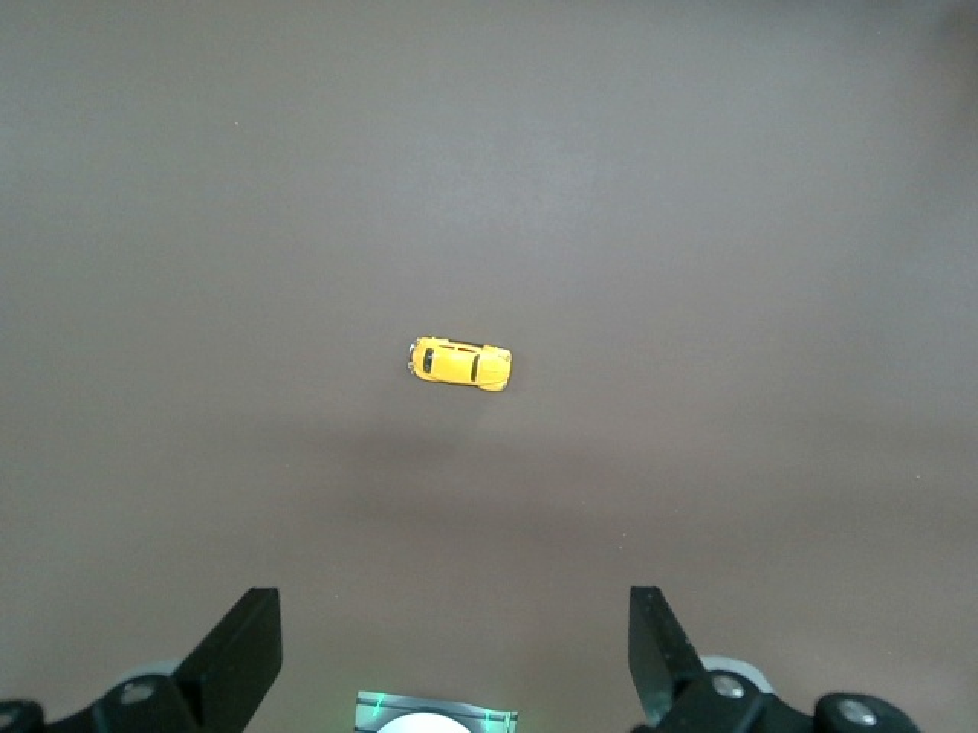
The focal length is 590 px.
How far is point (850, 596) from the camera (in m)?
0.69
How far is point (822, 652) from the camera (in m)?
0.70
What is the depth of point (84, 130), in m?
0.62
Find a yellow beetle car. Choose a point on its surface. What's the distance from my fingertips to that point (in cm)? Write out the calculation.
Where the fingertips would meet: at (456, 596), depth ≈ 16.4 cm
Yellow beetle car: at (436, 359), depth ≈ 61.7 cm
Forward = object depth - fingertip depth = 61.7 - 16.4 = 45.3 cm
Right of the fingertips ≈ -4.9 cm
Down from the fingertips ≈ -7.6 cm
Distance = √(forward² + right² + down²) = √(45.3² + (-4.9)² + (-7.6)²) = 46.2 cm
